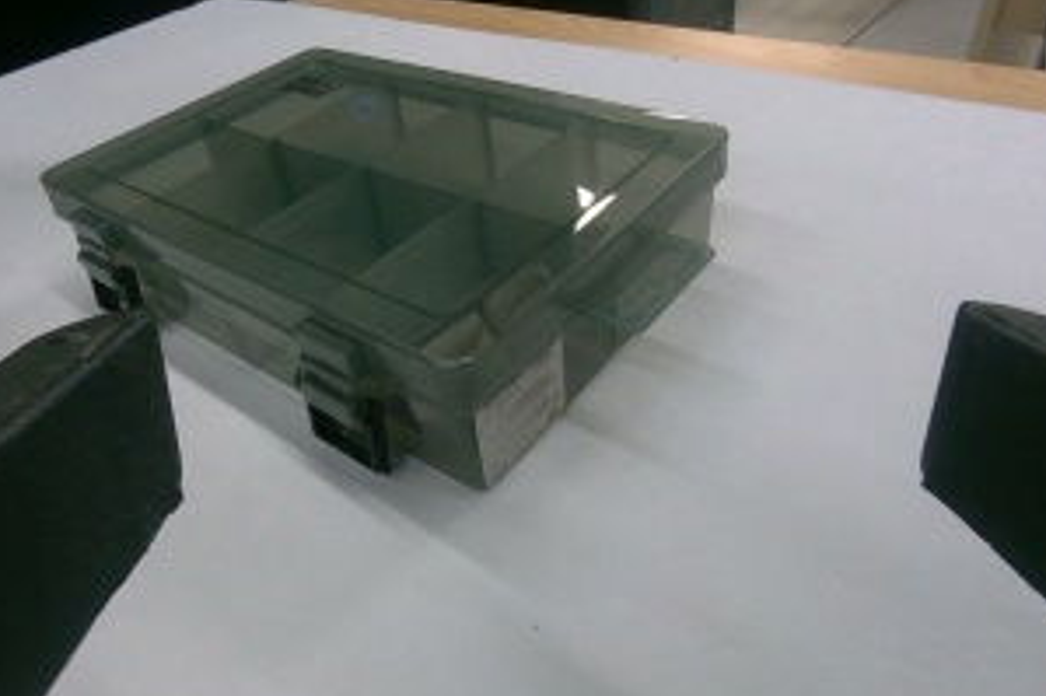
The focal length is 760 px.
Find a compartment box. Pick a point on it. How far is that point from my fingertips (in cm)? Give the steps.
Where the fingertips would meet: pixel (556, 390), depth ≈ 11.2 cm
Compartment box: pixel (320, 229), depth ≈ 24.5 cm
Ahead = object depth - fingertip depth = 24.5 - 11.2 = 13.3 cm
Right of the fingertips ≈ -6.5 cm
Down from the fingertips ≈ -4.4 cm
Straight-line distance = √(ahead² + right² + down²) = √(13.3² + (-6.5)² + (-4.4)²) = 15.4 cm
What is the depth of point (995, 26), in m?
1.283
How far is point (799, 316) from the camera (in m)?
0.235
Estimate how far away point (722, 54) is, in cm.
45.4
